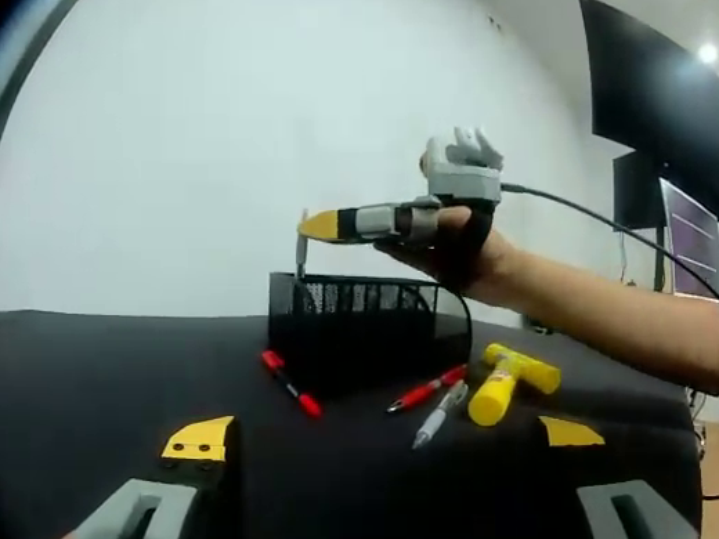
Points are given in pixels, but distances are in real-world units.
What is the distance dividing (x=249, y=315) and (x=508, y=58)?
160.9 cm

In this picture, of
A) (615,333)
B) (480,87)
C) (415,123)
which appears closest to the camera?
(615,333)

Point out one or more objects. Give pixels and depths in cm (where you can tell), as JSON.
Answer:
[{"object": "worktop", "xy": [67, 390]}, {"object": "grey pen", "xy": [302, 254], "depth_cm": 28.1}, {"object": "mesh holder", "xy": [364, 314]}]

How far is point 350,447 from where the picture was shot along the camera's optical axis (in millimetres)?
159

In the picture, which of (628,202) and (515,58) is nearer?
(628,202)

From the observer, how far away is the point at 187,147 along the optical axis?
47.9 cm

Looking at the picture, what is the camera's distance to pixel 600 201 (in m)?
1.627

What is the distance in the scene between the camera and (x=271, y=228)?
59.9 centimetres

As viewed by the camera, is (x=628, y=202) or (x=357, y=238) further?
(x=628, y=202)

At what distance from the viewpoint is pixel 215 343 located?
0.357 m

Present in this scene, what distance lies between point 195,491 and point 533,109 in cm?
172.4

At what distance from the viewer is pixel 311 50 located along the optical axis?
0.595 meters

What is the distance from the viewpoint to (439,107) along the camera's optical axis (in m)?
0.828

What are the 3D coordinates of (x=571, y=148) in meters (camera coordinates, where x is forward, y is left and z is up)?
(1.454, -1.376, 0.853)

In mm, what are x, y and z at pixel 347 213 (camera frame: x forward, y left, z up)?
(242, 10, 47)

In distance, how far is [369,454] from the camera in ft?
0.500

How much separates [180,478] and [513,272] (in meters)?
0.250

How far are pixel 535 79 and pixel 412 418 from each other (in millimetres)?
1874
